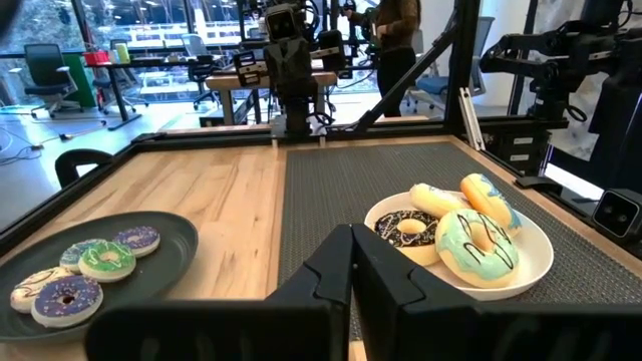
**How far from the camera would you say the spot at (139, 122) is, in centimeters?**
It's 385.4 cm away.

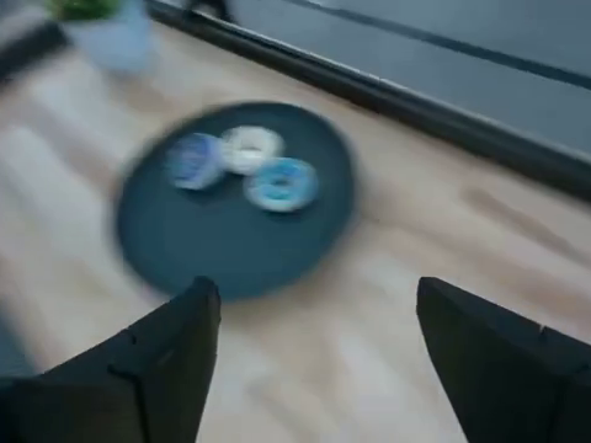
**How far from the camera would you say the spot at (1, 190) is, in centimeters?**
It's 38.4 cm away.

